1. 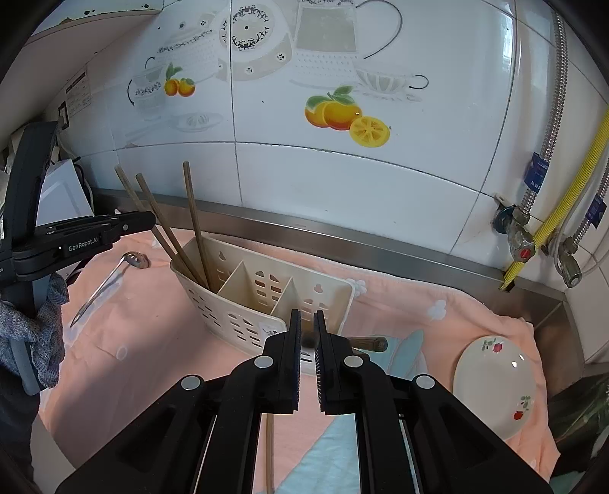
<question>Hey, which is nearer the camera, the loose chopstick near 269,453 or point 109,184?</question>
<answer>the loose chopstick near 269,453</answer>
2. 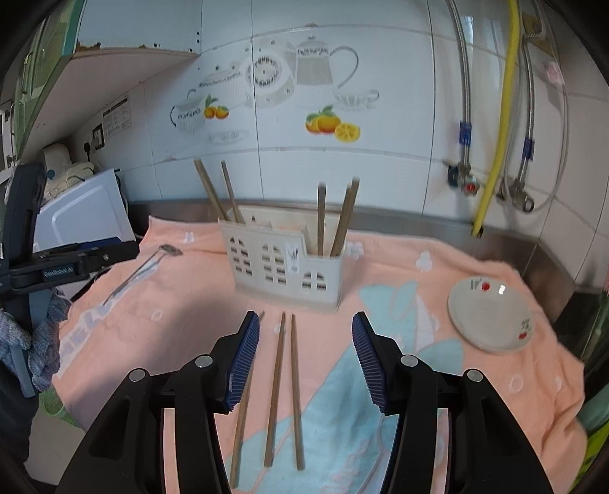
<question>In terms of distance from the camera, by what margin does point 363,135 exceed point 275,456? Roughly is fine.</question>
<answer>17 cm</answer>
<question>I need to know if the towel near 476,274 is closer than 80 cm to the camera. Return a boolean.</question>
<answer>true</answer>
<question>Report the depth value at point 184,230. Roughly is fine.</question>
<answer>56 cm</answer>
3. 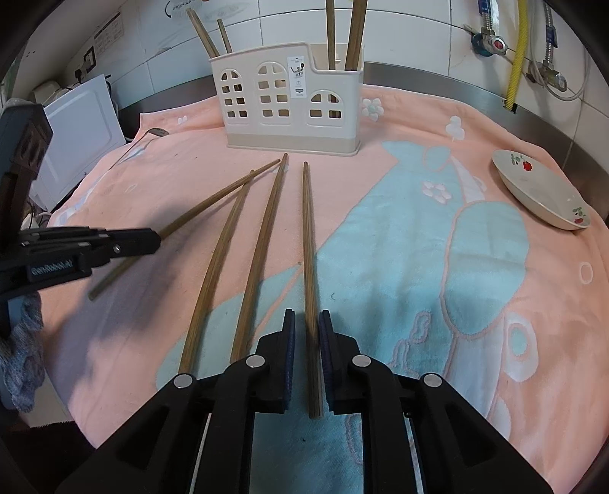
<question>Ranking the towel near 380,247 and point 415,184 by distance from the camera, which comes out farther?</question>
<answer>point 415,184</answer>
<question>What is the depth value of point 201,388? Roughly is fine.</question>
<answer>7 cm</answer>
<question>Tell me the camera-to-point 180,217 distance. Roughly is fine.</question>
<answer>19 cm</answer>
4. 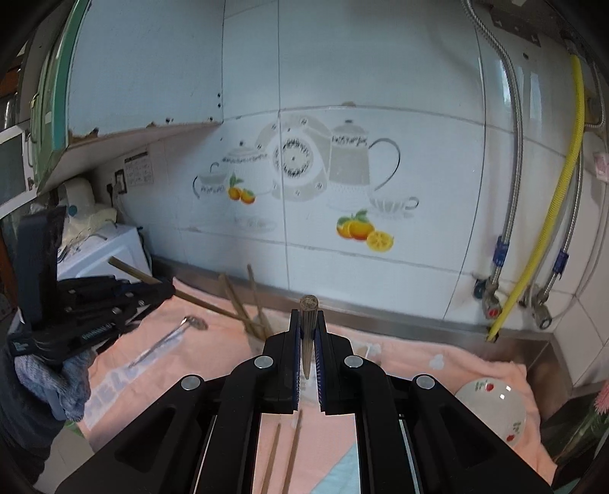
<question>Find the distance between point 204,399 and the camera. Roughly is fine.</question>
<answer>6 cm</answer>
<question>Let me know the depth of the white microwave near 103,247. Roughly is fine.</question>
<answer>43 cm</answer>
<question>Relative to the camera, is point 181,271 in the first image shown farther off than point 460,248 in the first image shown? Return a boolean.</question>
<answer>false</answer>
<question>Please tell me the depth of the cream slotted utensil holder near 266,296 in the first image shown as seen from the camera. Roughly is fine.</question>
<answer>29 cm</answer>
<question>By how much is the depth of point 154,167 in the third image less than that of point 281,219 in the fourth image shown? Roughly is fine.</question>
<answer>13 cm</answer>
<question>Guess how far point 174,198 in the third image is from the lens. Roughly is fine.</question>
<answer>23 cm</answer>
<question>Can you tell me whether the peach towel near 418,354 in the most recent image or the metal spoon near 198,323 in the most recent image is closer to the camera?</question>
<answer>the peach towel</answer>
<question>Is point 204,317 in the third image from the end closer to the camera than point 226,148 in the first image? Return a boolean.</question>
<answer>false</answer>
